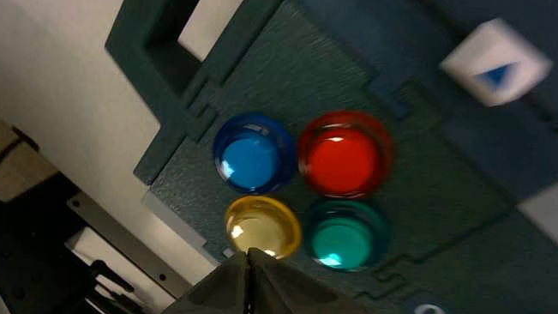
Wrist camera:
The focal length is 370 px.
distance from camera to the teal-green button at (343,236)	13.8 centimetres
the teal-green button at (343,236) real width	2.2 centimetres
